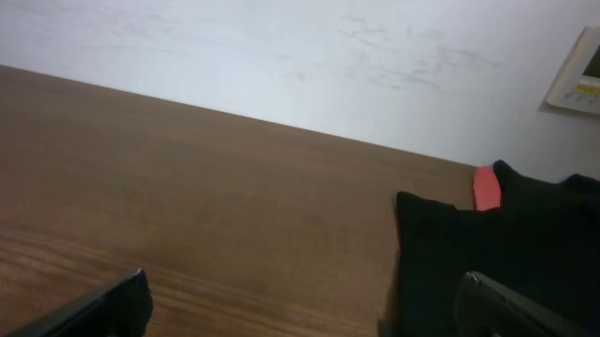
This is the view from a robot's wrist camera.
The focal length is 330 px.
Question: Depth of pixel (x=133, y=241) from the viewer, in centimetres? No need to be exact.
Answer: 32 cm

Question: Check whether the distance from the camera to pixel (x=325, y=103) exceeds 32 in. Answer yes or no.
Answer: no

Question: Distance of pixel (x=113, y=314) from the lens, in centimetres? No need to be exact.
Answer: 8 cm

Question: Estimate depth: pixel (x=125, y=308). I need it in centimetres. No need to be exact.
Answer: 8 cm

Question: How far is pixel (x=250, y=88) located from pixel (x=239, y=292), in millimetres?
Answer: 410 mm

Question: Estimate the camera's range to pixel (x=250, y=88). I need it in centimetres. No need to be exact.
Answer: 61 cm

